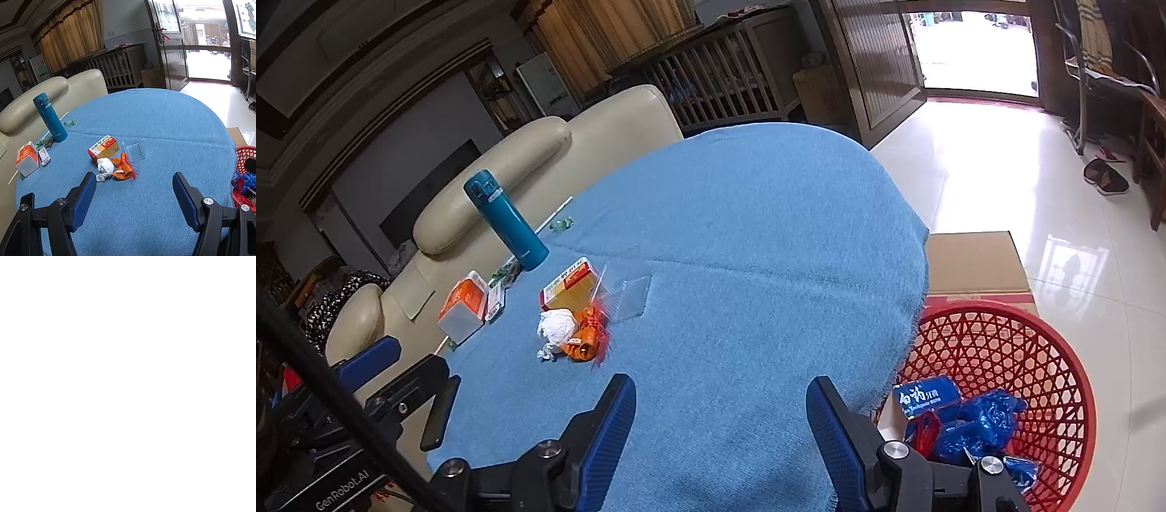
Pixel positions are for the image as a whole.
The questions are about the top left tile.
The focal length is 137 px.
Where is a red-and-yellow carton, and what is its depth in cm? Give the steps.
Location: (104, 147)
Edges: (92, 159), (116, 141)
Size in pixels = √((116 - 92)² + (159 - 141)²) = 30 px
Physical size ≈ 8.4 cm
Depth = focal length · physical size / size in pixels = 137 · 8.4 / 30 = 38.4 cm
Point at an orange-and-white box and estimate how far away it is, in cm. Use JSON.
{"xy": [26, 158], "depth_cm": 38.8}
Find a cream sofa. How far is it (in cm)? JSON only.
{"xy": [49, 91], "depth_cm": 65.2}
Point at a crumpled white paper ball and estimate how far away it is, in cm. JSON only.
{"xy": [105, 166], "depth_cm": 31.9}
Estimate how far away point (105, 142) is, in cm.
38.0
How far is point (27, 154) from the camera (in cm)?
39.5
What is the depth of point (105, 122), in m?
0.566
